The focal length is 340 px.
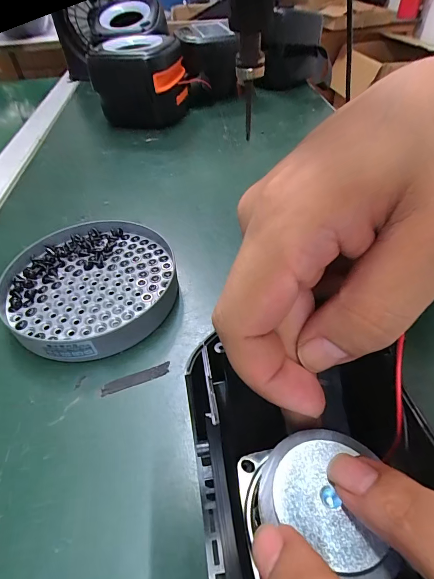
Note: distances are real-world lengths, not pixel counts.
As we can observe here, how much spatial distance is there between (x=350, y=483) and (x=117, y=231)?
22.7 centimetres

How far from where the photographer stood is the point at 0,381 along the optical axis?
0.634 feet

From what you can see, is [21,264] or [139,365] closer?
[139,365]

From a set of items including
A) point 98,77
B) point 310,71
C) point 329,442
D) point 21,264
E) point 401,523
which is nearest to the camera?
point 401,523

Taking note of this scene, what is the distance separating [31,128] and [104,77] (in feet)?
1.27

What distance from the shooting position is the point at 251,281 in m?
0.10

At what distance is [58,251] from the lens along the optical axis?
25.2 centimetres

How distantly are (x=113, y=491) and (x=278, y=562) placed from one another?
0.10 metres

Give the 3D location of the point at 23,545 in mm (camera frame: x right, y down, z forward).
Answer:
(-81, 107, 140)

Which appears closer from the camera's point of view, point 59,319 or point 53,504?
point 53,504

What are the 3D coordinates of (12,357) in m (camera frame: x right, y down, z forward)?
(-0.124, 0.041, 0.203)

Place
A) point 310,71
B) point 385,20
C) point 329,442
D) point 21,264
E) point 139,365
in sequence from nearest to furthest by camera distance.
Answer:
point 329,442, point 139,365, point 21,264, point 310,71, point 385,20

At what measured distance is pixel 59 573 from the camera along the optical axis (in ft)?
0.44

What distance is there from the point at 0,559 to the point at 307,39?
2.095ft

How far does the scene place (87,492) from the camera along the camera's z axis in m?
0.15

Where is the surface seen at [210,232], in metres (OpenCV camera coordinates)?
(-0.006, -0.049, 0.291)

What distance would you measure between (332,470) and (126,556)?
0.310ft

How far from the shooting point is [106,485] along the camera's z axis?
154 millimetres

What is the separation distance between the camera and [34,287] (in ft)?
0.75

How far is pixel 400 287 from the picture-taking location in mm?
99

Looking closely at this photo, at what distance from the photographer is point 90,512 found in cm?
14.7

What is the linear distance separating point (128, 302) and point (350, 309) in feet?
0.50

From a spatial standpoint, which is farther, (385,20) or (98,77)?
(385,20)
